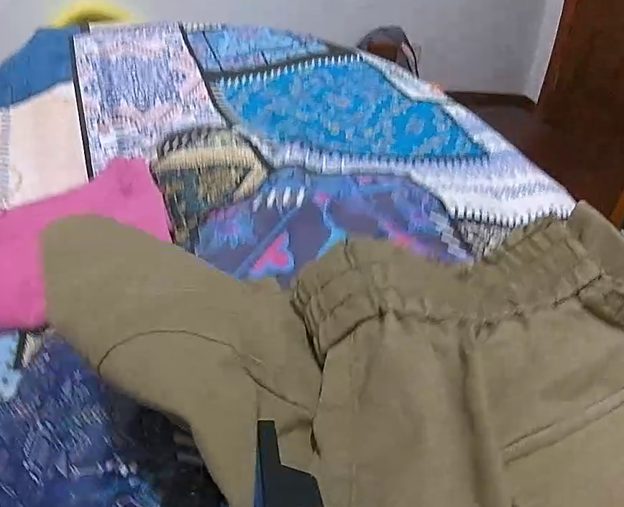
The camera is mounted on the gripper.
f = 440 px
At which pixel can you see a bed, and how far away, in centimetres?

(349,106), 50.3 cm

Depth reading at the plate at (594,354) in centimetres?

not in view

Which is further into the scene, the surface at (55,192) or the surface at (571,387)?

the surface at (55,192)

